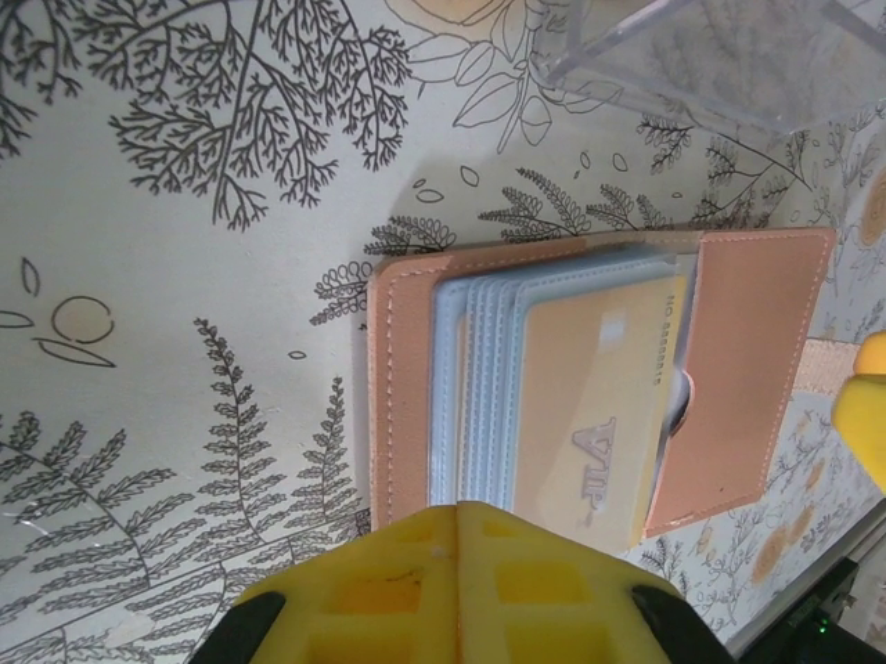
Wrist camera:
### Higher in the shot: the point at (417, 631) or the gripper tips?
The gripper tips are higher in the shot.

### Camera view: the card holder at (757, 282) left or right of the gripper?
Right.

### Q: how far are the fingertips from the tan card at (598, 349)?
Distance is 5.6 cm.

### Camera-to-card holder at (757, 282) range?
About 16.5 cm from the camera.

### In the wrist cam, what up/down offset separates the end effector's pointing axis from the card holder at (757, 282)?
Looks like 1.4 cm up.

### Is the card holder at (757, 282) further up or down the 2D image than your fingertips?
In the 2D image, the card holder at (757, 282) appears further up.

